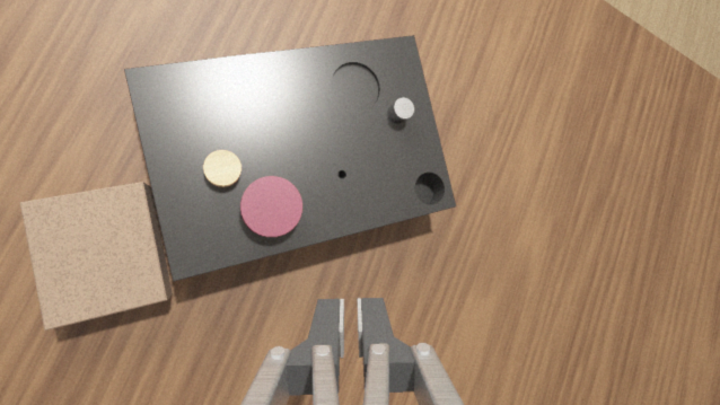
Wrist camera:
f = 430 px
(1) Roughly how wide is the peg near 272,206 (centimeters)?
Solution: around 4.0 cm
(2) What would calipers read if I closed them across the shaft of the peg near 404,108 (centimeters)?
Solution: around 1.6 cm
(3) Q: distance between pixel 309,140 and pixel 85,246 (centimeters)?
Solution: around 16.1 cm
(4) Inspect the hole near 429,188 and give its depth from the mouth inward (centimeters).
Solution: around 1.9 cm
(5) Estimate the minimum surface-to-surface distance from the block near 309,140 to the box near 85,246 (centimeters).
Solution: around 0.6 cm
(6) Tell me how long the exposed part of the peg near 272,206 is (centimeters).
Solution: around 1.6 cm
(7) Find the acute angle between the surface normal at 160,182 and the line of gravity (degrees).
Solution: around 0°
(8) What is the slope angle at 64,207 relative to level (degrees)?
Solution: around 0°
